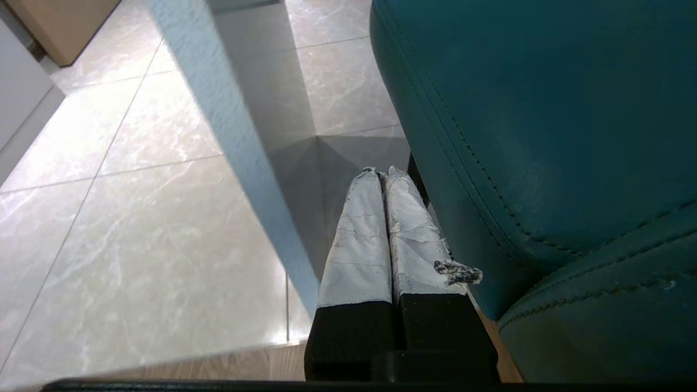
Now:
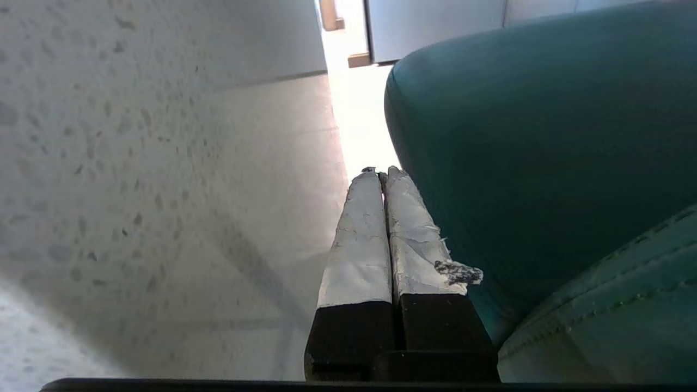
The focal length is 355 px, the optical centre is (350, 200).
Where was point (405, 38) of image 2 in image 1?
out of view
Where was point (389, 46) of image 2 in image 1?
out of view
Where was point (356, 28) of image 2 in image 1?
out of view
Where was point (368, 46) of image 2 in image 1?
out of view
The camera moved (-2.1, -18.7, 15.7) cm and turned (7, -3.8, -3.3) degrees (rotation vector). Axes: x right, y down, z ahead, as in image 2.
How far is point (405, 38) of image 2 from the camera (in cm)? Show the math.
Same point in image 1: out of view, so can't triangulate
Depth ≈ 174.0 cm
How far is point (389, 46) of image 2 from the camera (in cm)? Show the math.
Same point in image 1: out of view, so can't triangulate
Depth ≈ 176.3 cm
